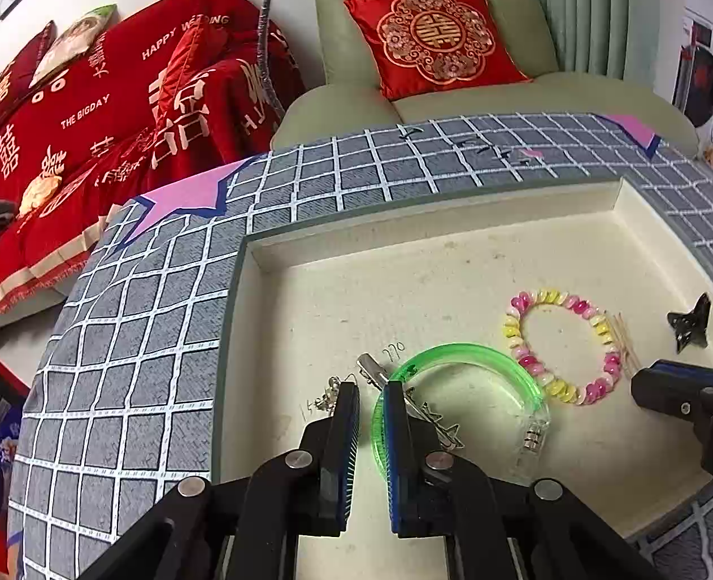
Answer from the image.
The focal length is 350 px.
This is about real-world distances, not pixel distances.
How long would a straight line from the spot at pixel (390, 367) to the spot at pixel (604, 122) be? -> approximately 45.3cm
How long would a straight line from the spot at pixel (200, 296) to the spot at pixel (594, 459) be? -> approximately 26.5cm
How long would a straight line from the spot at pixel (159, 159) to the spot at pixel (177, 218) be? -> approximately 51.6cm
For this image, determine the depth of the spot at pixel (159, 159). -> approximately 68.9cm
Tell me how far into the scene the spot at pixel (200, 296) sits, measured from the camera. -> approximately 24.0cm
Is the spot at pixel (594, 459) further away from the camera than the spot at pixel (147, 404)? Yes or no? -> no
